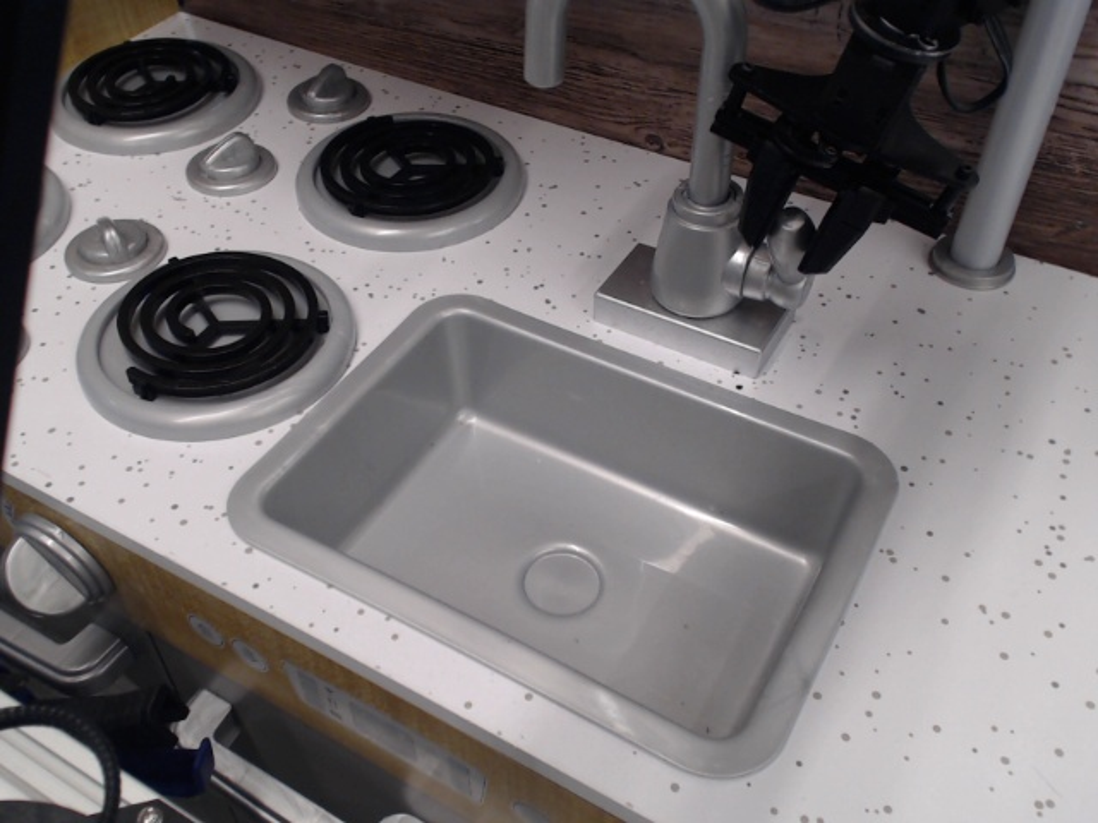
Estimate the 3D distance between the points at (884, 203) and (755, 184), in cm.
5.1
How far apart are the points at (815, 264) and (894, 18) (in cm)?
10.8
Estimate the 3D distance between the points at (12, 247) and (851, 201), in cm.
33.5
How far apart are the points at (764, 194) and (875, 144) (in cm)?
4.9
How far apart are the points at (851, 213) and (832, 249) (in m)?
0.020
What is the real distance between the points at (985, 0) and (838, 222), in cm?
9.8
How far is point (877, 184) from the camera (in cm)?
40.3
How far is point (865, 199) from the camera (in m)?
0.404
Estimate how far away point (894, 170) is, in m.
0.405
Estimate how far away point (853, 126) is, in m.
0.390
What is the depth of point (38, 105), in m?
0.130
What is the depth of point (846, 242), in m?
0.421
